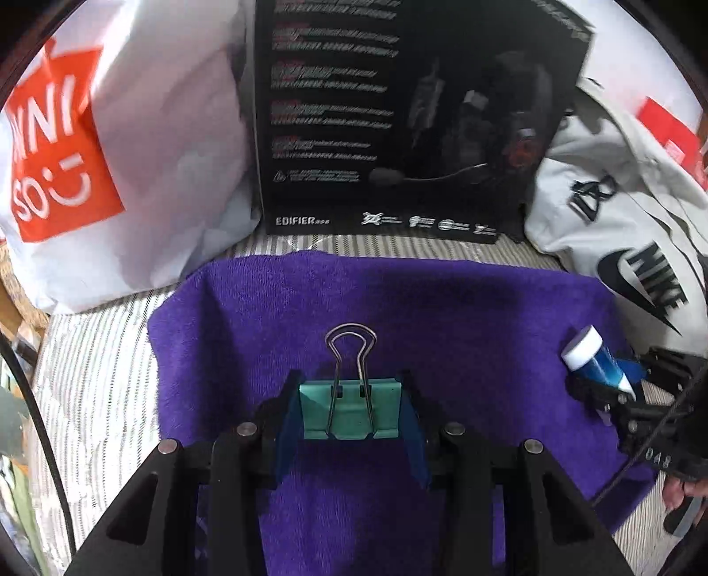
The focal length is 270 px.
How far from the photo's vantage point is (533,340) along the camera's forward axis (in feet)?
0.552

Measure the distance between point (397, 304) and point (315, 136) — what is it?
0.111m

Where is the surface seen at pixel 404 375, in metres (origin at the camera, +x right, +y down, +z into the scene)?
(0.023, 0.028, 0.109)

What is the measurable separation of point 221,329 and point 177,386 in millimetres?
40

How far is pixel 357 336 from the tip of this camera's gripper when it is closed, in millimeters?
29

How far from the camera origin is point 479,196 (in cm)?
18.1

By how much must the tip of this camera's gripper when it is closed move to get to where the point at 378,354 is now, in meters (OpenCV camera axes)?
(0.016, -0.009, 0.020)

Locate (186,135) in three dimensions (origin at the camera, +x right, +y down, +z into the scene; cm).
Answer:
(-7.7, -8.1, 9.1)

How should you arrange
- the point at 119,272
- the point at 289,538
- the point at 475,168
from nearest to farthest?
the point at 289,538
the point at 119,272
the point at 475,168

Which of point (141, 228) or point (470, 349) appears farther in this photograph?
point (470, 349)

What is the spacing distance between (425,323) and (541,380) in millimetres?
99

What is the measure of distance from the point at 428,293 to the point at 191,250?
15.0cm

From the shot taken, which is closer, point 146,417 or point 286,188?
point 146,417

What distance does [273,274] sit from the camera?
0.139 meters

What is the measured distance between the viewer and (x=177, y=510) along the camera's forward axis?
0.043 m

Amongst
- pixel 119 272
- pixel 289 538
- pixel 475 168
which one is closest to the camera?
pixel 289 538

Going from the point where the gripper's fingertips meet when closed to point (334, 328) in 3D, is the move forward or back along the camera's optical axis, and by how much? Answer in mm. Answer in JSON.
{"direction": "forward", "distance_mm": 20}

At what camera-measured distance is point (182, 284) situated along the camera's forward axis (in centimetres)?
12.8

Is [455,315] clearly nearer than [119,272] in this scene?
No

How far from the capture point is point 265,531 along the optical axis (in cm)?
9.4

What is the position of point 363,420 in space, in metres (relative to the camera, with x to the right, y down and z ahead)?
(0.006, 0.047, 0.106)

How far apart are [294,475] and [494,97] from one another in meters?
0.240

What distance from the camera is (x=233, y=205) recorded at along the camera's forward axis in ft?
0.534

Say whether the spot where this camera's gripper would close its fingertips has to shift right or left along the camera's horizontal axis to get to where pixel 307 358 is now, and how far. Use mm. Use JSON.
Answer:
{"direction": "left", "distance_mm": 22}

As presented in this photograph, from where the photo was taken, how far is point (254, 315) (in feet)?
0.457

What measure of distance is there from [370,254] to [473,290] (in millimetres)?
80

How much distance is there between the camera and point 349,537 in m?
0.097
